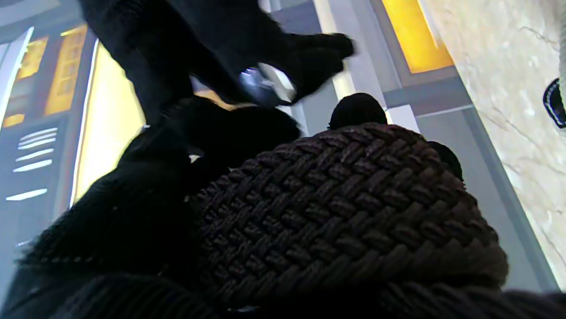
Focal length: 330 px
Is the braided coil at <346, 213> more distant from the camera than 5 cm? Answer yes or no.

yes

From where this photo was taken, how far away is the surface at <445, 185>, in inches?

3.4 in

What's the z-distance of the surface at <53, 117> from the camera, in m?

0.626 m

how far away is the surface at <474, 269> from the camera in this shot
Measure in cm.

8.1 cm

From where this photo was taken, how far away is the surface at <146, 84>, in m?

0.131 m

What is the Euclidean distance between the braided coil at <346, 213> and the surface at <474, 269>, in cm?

3.3 cm

